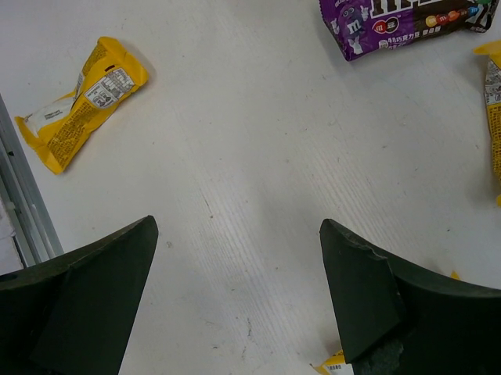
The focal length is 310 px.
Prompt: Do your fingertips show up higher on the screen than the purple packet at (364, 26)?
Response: no

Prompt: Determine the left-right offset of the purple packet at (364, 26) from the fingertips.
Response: right by 9.1 centimetres

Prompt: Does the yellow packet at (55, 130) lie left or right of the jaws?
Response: left

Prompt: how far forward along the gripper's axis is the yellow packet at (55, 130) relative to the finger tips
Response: 14.1 centimetres

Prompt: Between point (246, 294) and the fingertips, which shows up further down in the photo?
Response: point (246, 294)

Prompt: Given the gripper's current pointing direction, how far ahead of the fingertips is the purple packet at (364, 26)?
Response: 16.1 centimetres

